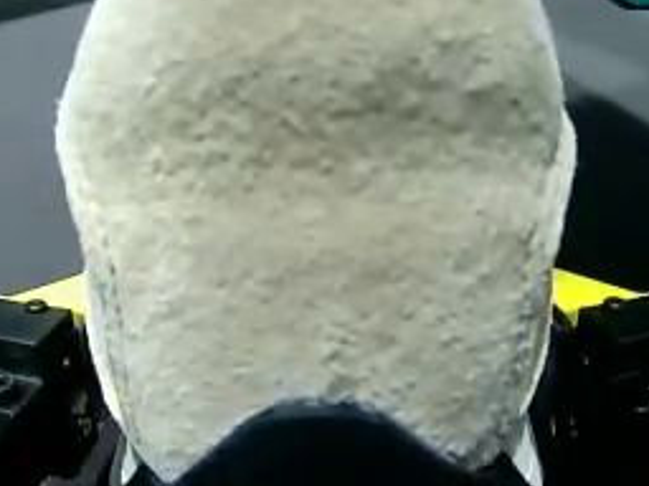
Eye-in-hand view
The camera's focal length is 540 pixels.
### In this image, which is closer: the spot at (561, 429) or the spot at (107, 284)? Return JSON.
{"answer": "spot at (107, 284)"}

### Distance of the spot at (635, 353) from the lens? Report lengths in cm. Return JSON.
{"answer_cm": 7.3}

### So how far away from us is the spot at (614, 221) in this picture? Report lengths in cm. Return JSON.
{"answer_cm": 17.7}

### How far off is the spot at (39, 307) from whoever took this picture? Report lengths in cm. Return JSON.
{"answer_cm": 8.6}

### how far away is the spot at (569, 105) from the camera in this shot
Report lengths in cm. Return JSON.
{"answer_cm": 24.0}

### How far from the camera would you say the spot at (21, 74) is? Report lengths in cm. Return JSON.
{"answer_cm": 28.0}

